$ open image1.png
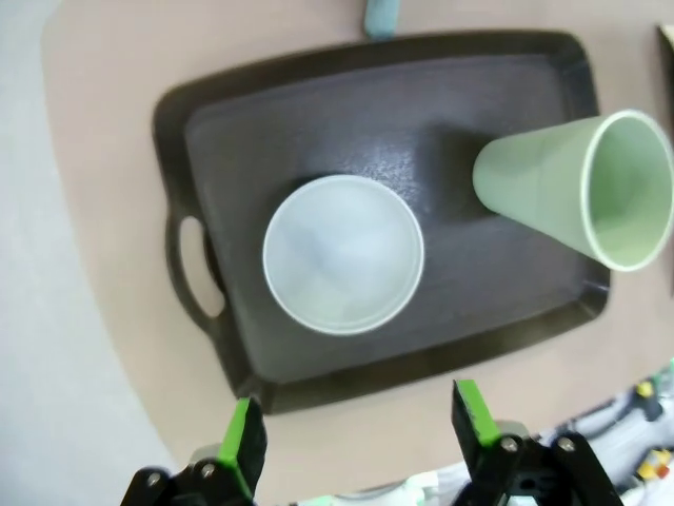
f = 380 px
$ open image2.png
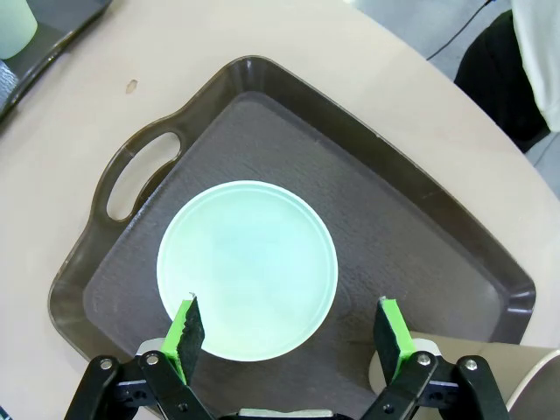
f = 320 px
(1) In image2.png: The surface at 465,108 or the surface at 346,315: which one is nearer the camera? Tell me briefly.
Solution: Going with the surface at 346,315.
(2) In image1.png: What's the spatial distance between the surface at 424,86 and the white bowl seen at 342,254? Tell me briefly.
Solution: Around 15.8 centimeters, point to point.
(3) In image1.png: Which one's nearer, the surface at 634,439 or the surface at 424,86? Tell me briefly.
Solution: The surface at 424,86, by the look of it.
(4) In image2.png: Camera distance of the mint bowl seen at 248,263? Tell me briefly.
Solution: 21.3 centimeters, roughly.
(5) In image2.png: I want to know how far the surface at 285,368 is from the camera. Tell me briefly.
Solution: It's roughly 23.5 centimeters from the lens.
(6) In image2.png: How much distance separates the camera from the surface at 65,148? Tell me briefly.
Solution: Depth: 24.0 centimeters.
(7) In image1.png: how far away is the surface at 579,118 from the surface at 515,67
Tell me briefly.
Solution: roughly 9.1 centimeters
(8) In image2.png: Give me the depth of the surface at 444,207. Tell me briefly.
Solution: That's 26.3 centimeters.
